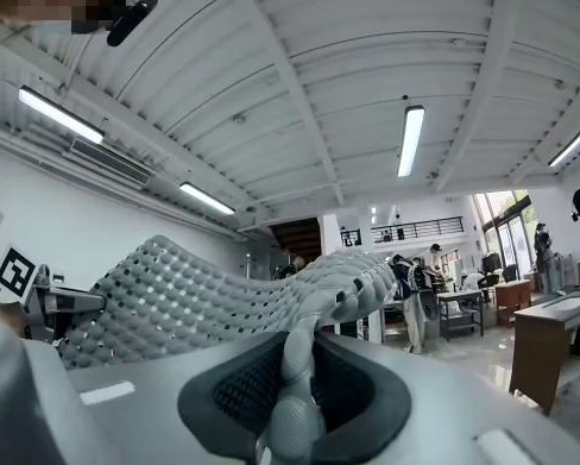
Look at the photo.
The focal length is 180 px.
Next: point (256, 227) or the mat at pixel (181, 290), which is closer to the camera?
The mat at pixel (181, 290).

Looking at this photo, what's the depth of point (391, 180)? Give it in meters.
Estimated at 2.868 meters.

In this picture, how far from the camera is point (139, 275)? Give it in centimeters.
28.4 centimeters, roughly.

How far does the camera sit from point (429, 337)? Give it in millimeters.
That's 2241 millimeters.

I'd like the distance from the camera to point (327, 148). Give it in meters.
Point (327, 148) sits about 2.237 meters away.

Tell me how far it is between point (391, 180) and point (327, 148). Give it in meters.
Straight line: 1.459 meters.

